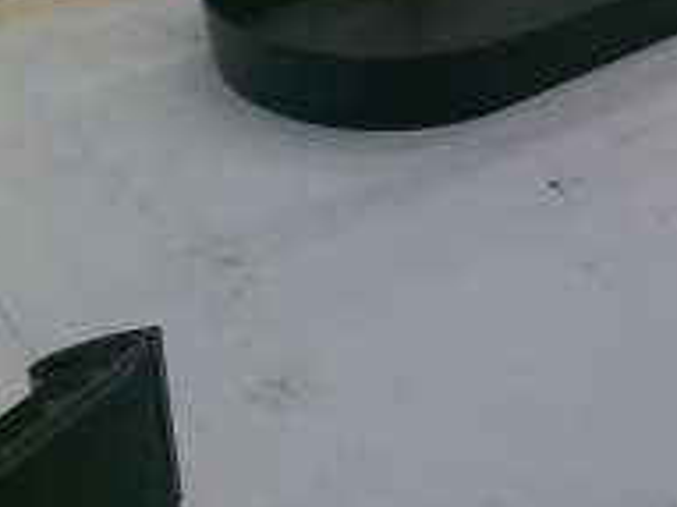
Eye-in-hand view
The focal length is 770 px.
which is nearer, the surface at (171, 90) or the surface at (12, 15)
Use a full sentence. The nearer to the camera, of the surface at (171, 90) and the surface at (12, 15), is the surface at (171, 90).
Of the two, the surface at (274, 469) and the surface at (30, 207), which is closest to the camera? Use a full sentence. Of the surface at (274, 469) and the surface at (30, 207), the lower depth value goes to the surface at (274, 469).
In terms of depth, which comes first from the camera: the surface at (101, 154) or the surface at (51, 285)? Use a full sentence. Of the surface at (101, 154) and the surface at (51, 285), the camera is closer to the surface at (51, 285).
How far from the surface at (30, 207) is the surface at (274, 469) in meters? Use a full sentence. The vector from the surface at (274, 469) to the surface at (30, 207) has a length of 0.140 metres.
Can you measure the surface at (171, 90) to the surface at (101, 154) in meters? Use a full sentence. The direct distance between the surface at (171, 90) and the surface at (101, 154) works out to 0.050 metres.
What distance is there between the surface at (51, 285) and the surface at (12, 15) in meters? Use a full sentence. The vector from the surface at (51, 285) to the surface at (12, 15) has a length of 0.247 metres.
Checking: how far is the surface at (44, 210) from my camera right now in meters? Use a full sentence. Looking through the camera, the surface at (44, 210) is about 0.275 metres away.
